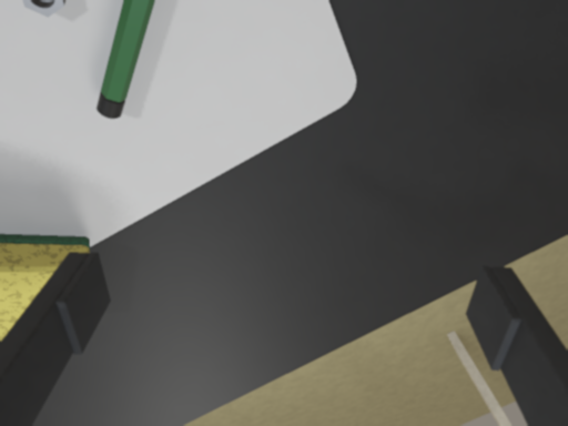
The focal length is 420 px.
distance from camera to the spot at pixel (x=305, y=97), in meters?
In this image, the depth of the spot at pixel (x=305, y=97) is roughly 0.209 meters.
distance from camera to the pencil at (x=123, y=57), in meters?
In this image, the depth of the pencil at (x=123, y=57) is roughly 0.165 meters.
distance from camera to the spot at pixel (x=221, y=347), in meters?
In this image, the depth of the spot at pixel (x=221, y=347) is roughly 0.355 meters.
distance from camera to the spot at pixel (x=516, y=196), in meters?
In this image, the depth of the spot at pixel (x=516, y=196) is roughly 0.314 meters.
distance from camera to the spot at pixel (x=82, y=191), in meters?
In this image, the depth of the spot at pixel (x=82, y=191) is roughly 0.214 meters.
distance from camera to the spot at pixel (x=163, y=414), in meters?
In this image, the depth of the spot at pixel (x=163, y=414) is roughly 0.413 meters.
